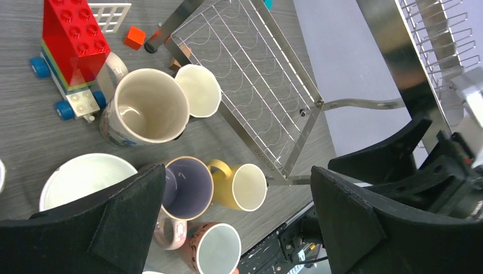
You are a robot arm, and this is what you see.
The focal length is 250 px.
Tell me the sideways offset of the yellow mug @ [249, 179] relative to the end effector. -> Looks like 1.7 centimetres right.
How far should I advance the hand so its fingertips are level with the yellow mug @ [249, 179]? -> About 15.0 centimetres, forward only.
